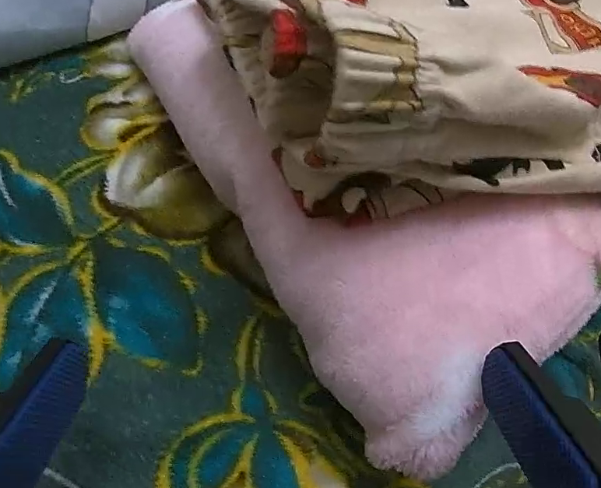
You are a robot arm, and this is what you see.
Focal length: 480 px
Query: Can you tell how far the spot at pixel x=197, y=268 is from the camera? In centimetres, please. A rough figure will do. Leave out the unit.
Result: 18
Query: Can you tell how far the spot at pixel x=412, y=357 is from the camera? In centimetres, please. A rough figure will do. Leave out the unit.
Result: 12
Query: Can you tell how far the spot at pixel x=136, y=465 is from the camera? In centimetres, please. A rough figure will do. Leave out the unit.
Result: 14
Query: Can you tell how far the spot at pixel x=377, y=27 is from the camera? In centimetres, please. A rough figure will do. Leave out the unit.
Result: 10
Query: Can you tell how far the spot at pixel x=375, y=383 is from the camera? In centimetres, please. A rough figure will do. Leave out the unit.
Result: 12
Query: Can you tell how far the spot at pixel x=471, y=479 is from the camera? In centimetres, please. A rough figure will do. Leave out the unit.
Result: 16
